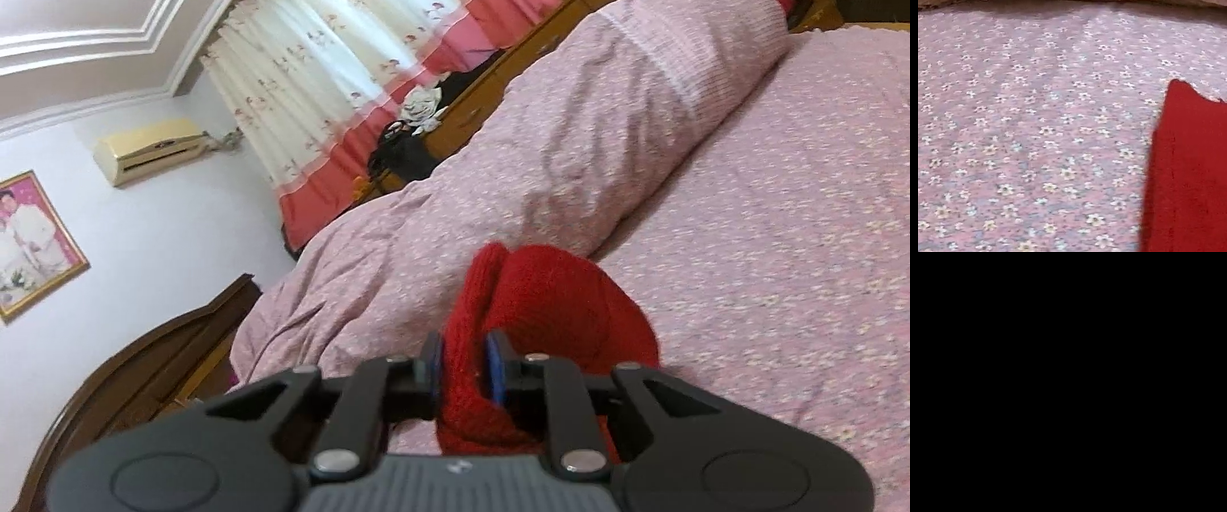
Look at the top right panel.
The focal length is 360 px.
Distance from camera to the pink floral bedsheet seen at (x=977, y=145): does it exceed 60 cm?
no
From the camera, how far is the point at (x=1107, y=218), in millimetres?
roughly 248 mm
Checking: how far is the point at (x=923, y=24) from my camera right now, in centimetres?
roughly 46.8 cm
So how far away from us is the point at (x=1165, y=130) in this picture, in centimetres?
roughly 26.8 cm
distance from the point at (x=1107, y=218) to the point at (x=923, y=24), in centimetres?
roughly 38.9 cm
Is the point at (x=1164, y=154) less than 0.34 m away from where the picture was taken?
yes
